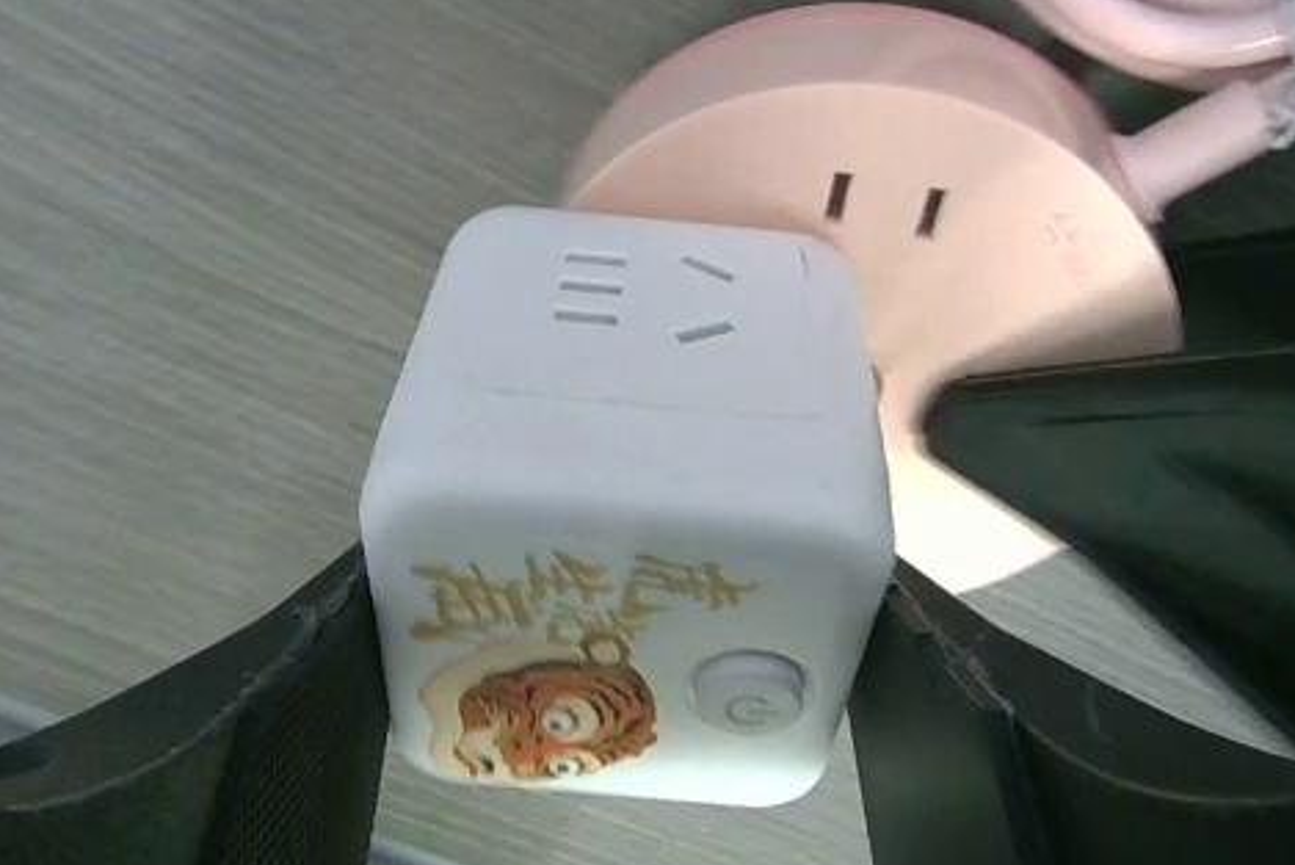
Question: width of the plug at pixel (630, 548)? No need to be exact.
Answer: about 5 centimeters

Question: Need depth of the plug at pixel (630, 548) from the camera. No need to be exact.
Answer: about 11 centimeters

